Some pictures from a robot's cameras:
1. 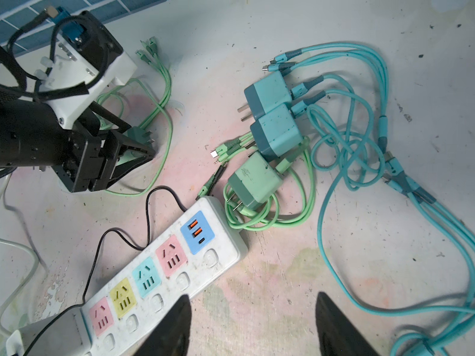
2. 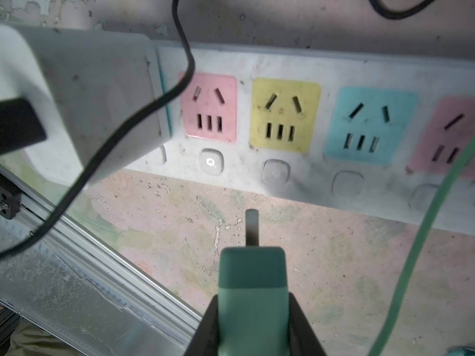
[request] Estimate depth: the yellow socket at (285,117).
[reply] 10.7 cm
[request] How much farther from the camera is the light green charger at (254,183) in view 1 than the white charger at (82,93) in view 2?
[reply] 13.2 cm
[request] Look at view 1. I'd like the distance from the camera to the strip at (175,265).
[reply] 22.9 cm
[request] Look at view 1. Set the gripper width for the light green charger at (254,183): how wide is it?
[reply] 4.5 cm
